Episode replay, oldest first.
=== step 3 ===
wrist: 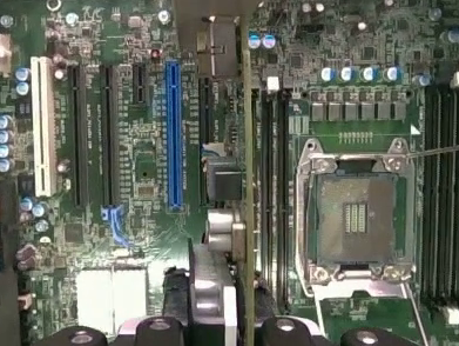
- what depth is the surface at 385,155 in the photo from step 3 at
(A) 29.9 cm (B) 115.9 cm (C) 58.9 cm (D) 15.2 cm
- (A)
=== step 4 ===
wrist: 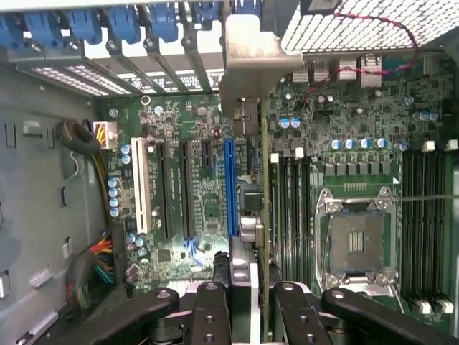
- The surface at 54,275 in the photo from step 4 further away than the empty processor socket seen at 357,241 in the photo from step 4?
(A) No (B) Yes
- (A)
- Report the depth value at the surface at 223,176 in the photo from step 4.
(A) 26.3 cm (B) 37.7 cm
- (A)
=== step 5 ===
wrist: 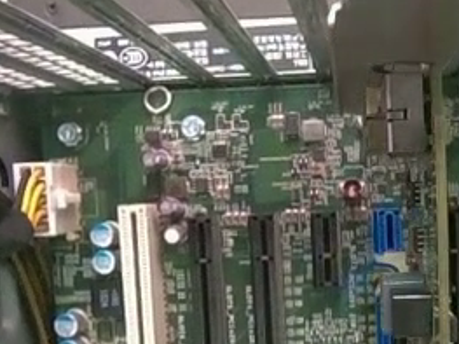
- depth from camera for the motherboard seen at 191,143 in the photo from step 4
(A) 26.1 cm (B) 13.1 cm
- (A)
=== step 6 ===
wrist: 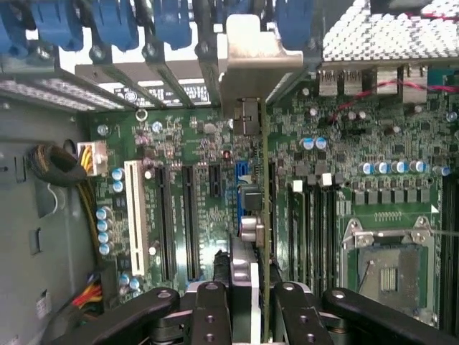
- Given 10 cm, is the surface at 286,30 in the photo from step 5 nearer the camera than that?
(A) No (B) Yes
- (A)
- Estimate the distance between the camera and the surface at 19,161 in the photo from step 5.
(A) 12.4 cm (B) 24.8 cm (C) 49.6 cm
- (B)
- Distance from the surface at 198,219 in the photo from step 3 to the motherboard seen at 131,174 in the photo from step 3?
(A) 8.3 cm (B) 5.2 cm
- (B)
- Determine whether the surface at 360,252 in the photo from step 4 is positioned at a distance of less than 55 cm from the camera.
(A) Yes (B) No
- (A)
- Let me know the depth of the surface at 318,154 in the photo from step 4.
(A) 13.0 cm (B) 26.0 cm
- (B)
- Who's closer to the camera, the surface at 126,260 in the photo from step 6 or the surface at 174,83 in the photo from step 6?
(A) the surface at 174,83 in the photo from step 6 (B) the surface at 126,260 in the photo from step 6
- (A)
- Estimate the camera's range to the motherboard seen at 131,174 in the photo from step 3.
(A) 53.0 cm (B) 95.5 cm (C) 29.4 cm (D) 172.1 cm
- (C)
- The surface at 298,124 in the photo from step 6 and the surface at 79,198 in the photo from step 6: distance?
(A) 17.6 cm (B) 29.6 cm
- (A)
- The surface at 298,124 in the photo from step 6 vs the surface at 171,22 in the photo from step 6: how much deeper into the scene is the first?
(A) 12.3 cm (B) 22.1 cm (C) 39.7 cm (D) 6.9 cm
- (A)
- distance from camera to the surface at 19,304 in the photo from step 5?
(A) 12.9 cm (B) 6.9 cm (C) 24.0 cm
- (C)
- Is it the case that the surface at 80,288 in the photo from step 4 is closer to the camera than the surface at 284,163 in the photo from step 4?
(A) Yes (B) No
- (A)
